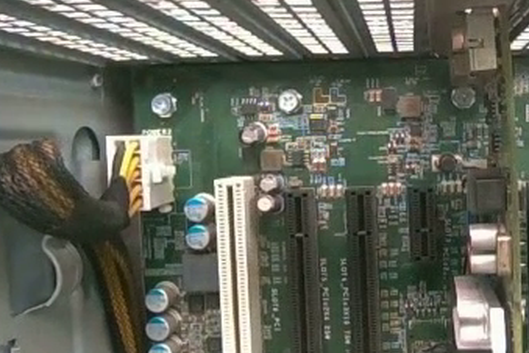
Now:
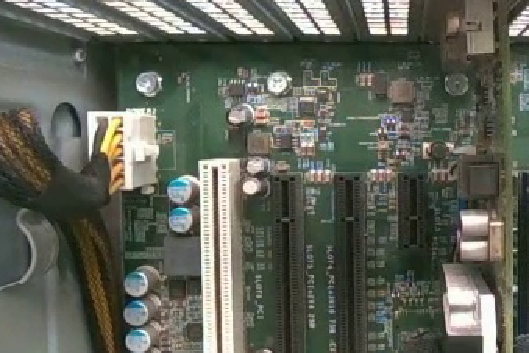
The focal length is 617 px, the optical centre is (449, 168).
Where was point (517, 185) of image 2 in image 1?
[525, 196]
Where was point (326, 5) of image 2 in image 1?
[333, 29]
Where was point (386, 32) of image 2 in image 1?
[392, 49]
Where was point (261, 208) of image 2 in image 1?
[275, 224]
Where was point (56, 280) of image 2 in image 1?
[81, 300]
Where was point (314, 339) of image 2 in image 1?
[330, 350]
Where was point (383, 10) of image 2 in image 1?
[388, 29]
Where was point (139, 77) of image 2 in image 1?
[155, 99]
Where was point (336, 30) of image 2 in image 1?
[343, 49]
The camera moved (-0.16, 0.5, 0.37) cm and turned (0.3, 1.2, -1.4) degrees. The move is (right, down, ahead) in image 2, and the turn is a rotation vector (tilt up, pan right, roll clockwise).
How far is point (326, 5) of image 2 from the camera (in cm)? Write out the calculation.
Match in image 1: (333, 29)
Lens distortion: small
Without the rotation = (333, 29) rotated by (-0.3, -1.2, 1.4) degrees = (323, 29)
Disparity in y = 29 − 5 = 24 px
Pixels from centre = 29 − 168 = -139 px
Depth = (focal length × move down − pixels from centre × move ahead) ÷ disparity = (617 × 0.5 − (-139) × 0.37) ÷ 24 = (308.5 − (-51.43)) ÷ 24 = 359.93 ÷ 24 = 15.0 cm
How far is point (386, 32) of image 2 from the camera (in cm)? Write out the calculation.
Match in image 1: (392, 49)
Lens distortion: small
Without the rotation = (392, 49) rotated by (-0.3, -1.2, 1.4) degrees = (382, 51)
Disparity in y = 51 − 32 = 19 px
Pixels from centre = 51 − 168 = -117 px
Depth = (focal length × move down − pixels from centre × move ahead) ÷ disparity = (617 × 0.5 − (-117) × 0.37) ÷ 19 = (308.5 − (-43.29)) ÷ 19 = 351.79 ÷ 19 = 18.5 cm
